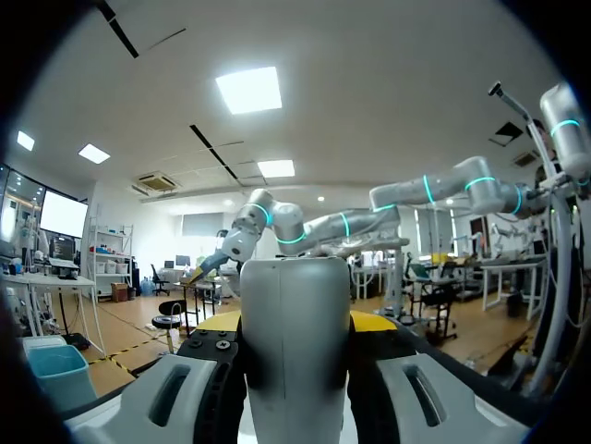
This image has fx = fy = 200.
I need to know if pixel <393, 138> is closer than 1300 mm to the camera. True or false?
false
In terms of distance to the camera, which is greater: the probe at <295, 343> or pixel <295, 125>? Tell me briefly.
Farther: pixel <295, 125>
Estimate how far pixel <214, 151> lies from the probe at <295, 343> in the physical scene. Tell me briefly.
The distance is about 3118 mm.
How far back from the lens is pixel <154, 314>? Tell me briefly.
Close to 2434 mm.
Estimate how far from the lens pixel <214, 151> is. Tell me briefly.
Somewhere near 2620 mm.
Can you measure pixel <335, 362> to pixel <154, 314>? Tell me briefly.
I'd say 3737 mm.
What's the depth of pixel <260, 357> in this frame? Tell me briefly.
Looks like 71 mm.
